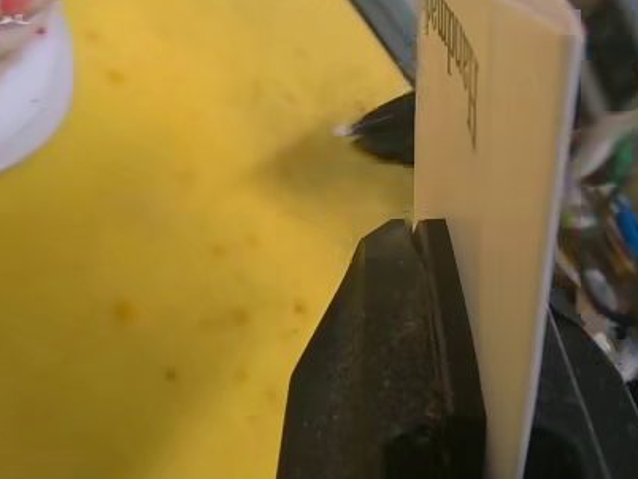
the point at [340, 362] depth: 6.5 centimeters
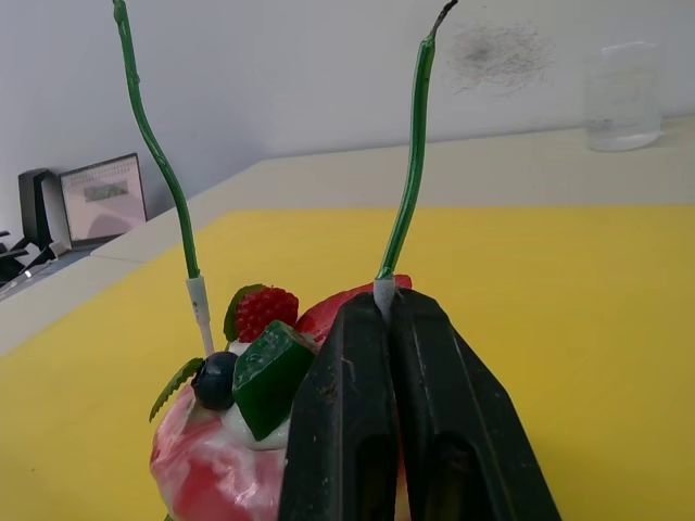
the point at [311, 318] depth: 12.8 centimeters
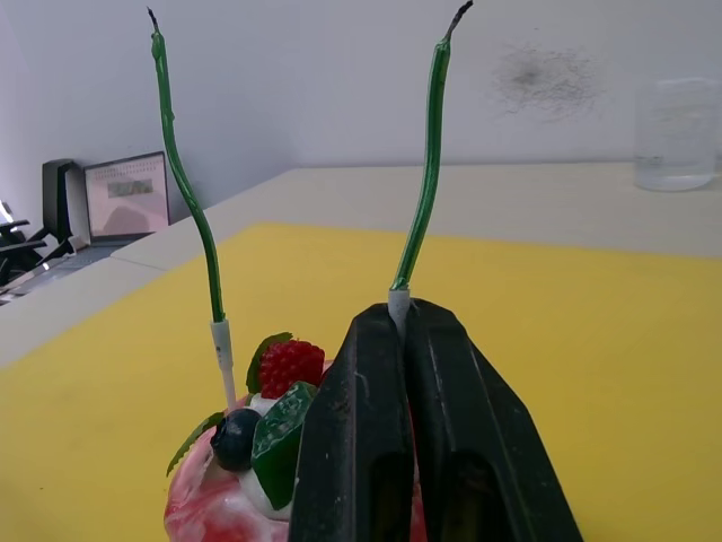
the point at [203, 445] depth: 12.5 centimeters
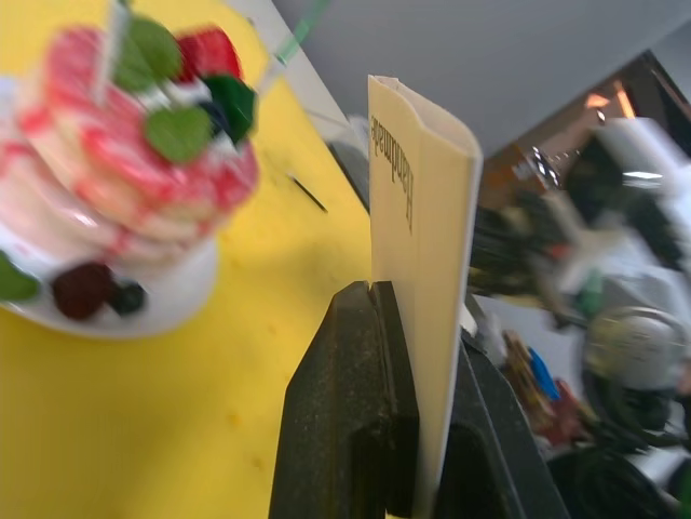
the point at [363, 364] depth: 6.3 centimeters
